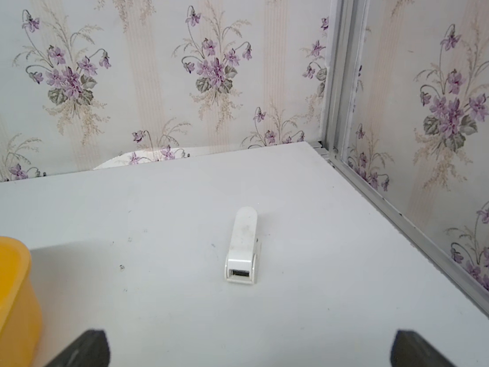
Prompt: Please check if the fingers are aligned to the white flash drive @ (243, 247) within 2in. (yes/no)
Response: no

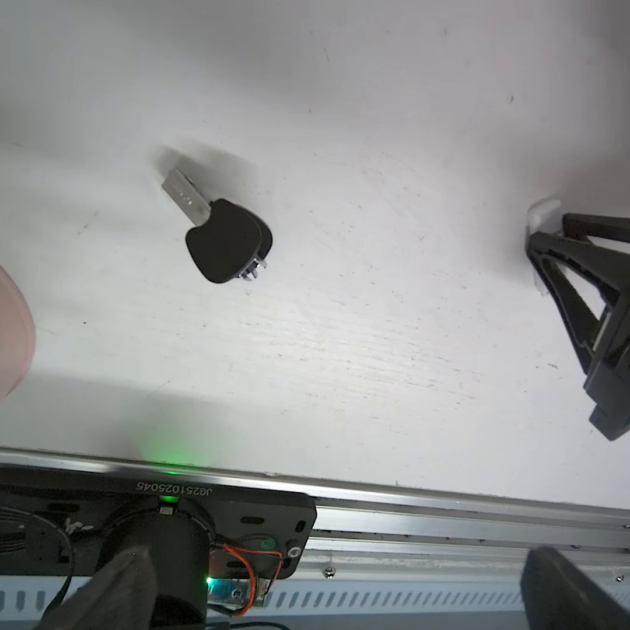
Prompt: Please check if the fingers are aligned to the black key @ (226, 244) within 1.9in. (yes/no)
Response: no

